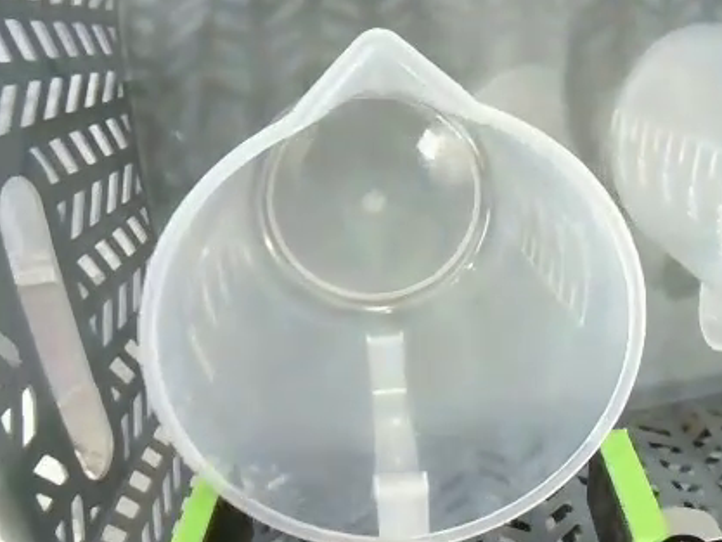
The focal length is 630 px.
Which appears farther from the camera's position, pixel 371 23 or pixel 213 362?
pixel 371 23

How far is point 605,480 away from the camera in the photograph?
117mm

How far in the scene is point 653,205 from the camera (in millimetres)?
174

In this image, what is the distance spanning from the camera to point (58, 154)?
155 millimetres

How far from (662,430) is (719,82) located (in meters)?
0.15

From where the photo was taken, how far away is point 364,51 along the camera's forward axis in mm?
94

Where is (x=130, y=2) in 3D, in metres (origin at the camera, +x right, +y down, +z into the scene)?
(-0.078, -0.092, 0.192)

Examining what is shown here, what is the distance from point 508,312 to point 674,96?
0.08m

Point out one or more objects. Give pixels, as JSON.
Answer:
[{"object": "clear beaker", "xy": [388, 362]}]

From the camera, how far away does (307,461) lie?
0.438ft

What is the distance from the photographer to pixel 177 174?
21.4 cm

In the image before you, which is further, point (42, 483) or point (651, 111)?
point (651, 111)

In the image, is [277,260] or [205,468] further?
[277,260]

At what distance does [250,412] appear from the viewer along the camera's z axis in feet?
0.44

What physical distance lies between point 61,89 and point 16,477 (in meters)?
0.10

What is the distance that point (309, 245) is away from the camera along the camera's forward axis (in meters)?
0.22

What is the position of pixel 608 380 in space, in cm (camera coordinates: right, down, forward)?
(5.0, 2.2, 11.9)

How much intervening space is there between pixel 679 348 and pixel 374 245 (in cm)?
13.7
